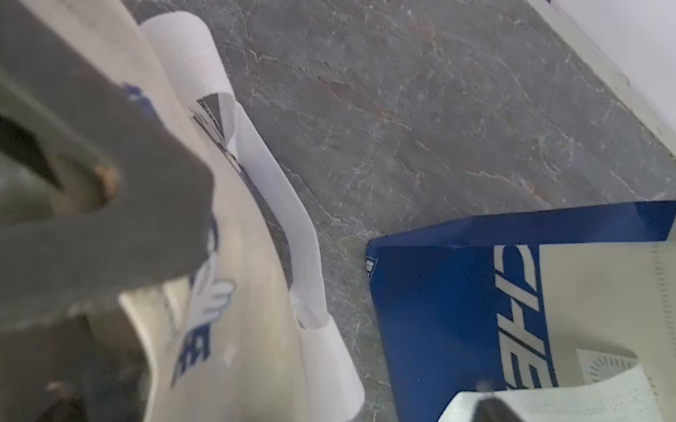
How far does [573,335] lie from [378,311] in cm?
16.0

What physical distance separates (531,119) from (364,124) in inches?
7.16

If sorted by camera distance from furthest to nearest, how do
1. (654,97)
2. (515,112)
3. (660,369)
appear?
(654,97)
(515,112)
(660,369)

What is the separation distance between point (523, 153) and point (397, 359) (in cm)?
24.0

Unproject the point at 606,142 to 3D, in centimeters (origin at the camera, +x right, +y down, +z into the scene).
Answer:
(27.2, -7.0, 54.9)

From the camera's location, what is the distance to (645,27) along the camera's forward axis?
51.8 centimetres

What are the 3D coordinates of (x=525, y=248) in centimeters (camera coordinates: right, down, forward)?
(9.5, 1.6, 27.7)

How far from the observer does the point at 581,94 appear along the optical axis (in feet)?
1.780

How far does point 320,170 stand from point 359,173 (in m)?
0.036

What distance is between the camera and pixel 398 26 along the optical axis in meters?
0.462

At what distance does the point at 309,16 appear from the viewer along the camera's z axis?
1.400 ft

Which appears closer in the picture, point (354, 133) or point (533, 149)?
point (354, 133)

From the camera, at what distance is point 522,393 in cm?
26.5

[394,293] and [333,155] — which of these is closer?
[394,293]

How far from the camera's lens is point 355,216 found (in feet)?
1.413

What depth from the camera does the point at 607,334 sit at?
9.61 inches

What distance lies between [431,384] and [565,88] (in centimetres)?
34.0

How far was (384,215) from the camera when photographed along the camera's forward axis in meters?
0.441

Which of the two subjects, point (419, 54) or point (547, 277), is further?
point (419, 54)

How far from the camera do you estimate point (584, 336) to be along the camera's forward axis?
253 millimetres

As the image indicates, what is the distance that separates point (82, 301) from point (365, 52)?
16.54 inches

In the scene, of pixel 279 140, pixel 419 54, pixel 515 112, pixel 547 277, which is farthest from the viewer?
pixel 515 112

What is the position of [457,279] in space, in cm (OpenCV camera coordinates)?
(7.0, 3.6, 31.7)
